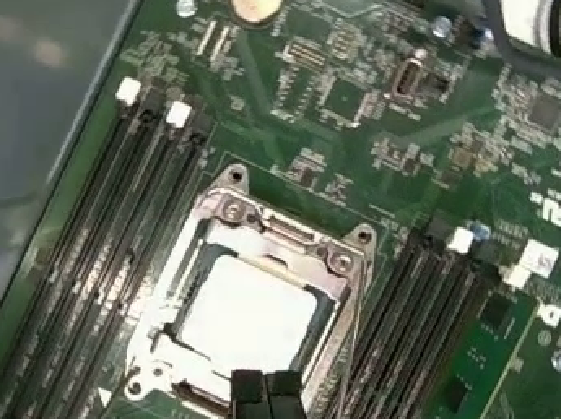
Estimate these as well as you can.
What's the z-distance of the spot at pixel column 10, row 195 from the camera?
20.9 centimeters
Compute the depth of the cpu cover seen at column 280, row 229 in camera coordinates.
25.2 centimeters
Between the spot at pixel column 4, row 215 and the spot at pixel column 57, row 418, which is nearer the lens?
the spot at pixel column 4, row 215
